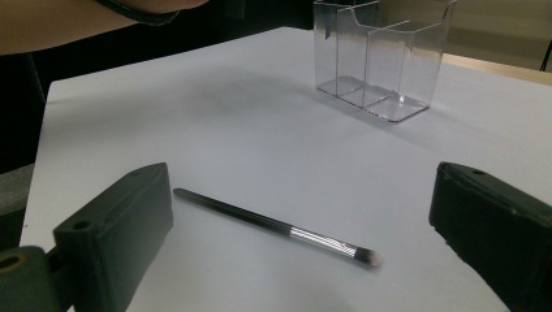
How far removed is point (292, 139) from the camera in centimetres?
27.2

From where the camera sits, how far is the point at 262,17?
884 mm

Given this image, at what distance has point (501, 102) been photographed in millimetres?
287

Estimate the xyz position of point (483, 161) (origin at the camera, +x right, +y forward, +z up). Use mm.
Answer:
(161, 217, -5)

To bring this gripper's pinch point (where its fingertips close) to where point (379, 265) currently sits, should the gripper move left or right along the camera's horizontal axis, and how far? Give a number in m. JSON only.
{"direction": "right", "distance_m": 0.049}

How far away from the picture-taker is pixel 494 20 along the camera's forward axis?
1.167 metres

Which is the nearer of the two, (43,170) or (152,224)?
(152,224)

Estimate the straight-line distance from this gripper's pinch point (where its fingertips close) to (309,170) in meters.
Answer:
0.120

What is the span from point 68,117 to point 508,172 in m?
0.476

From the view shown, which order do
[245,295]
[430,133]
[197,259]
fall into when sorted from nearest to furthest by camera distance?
[245,295], [197,259], [430,133]

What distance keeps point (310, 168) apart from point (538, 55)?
137.2 cm

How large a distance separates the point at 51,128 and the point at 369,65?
38.1 cm

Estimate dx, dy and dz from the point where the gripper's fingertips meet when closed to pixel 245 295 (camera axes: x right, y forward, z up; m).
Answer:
(-0.025, 0.037, -0.068)

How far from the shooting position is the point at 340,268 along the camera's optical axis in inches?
6.19

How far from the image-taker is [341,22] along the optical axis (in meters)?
0.280

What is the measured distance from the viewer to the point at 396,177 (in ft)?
0.699

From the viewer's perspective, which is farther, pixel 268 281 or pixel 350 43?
pixel 350 43

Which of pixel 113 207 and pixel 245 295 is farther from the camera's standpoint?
pixel 245 295

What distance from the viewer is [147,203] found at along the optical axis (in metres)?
0.074

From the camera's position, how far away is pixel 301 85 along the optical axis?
1.242 ft

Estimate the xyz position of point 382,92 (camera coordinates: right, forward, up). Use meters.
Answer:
(0.103, 0.272, 0.061)

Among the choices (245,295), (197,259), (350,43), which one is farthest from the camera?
(350,43)

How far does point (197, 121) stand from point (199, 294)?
211 millimetres

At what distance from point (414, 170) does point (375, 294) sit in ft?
0.361

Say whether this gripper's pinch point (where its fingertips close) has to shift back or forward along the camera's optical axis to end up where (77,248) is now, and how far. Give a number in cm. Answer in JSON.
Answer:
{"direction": "back", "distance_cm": 5.7}

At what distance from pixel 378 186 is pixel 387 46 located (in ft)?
0.414

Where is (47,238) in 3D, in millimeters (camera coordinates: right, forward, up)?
(-161, 198, -59)
